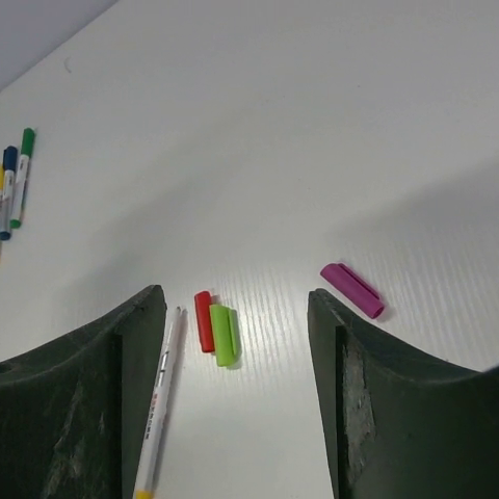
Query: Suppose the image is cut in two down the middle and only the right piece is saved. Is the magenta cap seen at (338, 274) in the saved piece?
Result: Yes
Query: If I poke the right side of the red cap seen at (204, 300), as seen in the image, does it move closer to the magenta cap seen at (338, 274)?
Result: No
